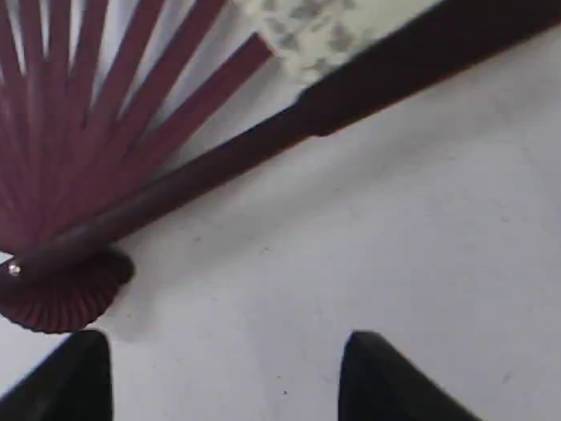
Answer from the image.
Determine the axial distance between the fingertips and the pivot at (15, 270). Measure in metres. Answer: Looks like 0.108 m.
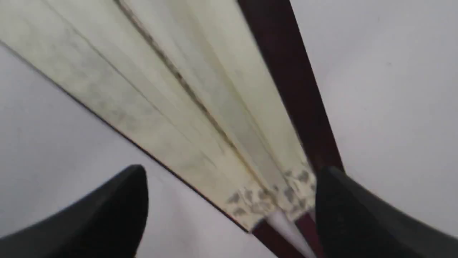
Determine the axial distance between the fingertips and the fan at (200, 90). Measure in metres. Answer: Looks like 0.052 m.
